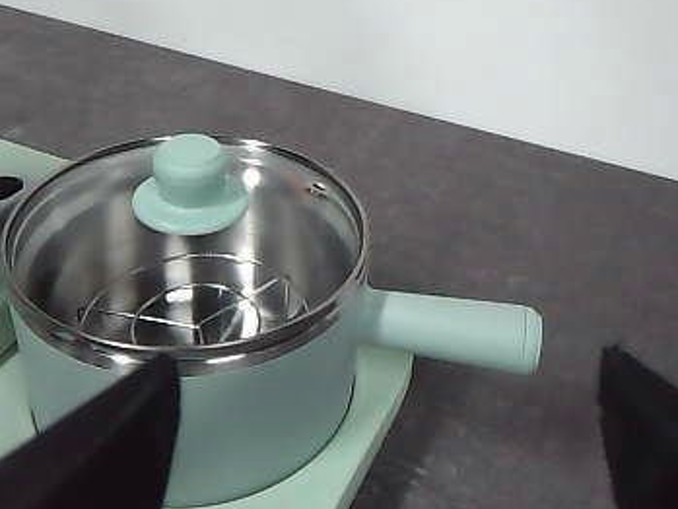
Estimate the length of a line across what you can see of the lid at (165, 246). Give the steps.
True size: about 15.3 cm
Edges: (4, 246), (364, 246)
Size in pixels = 364 - 4 = 360 px
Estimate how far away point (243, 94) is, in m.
0.816
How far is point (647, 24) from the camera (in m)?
0.707
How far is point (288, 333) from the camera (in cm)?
34.5
